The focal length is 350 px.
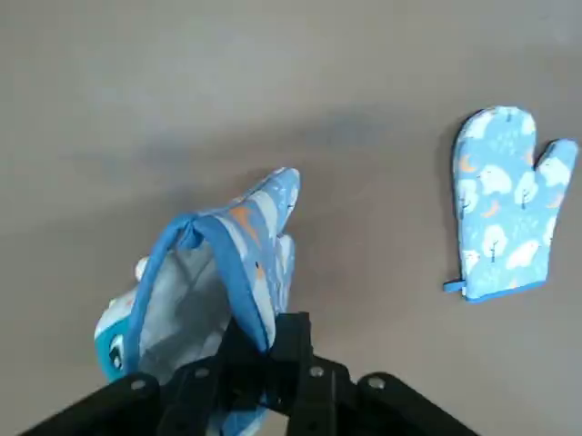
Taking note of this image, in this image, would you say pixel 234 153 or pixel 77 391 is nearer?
pixel 234 153

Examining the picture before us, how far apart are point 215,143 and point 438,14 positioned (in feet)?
0.928

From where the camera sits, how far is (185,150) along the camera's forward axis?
0.382 meters

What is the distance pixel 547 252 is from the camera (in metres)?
0.490

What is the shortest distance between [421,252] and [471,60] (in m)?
0.240

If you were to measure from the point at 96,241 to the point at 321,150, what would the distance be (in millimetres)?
276

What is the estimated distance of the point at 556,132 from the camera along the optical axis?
450 millimetres

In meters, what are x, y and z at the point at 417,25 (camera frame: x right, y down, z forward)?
(0.136, -0.215, 0.383)

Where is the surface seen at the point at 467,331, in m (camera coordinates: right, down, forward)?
(0.263, 0.167, 0.528)

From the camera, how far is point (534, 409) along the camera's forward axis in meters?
0.606

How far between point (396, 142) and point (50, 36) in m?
0.372

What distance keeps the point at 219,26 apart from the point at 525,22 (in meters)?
0.346

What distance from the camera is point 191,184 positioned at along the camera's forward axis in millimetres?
394

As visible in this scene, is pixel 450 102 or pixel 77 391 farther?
pixel 77 391

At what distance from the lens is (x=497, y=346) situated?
0.548m

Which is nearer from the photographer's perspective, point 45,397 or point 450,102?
point 450,102

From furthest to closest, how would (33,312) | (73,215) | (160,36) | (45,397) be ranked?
(45,397) > (33,312) > (73,215) > (160,36)

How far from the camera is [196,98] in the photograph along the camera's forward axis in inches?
14.49

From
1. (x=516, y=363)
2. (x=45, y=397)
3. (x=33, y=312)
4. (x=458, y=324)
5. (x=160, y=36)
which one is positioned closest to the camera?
(x=160, y=36)

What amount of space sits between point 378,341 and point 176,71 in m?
0.432

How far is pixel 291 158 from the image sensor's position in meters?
0.404

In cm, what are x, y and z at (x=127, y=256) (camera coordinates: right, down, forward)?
(-19.3, 4.0, 40.7)

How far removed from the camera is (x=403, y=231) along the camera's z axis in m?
0.457
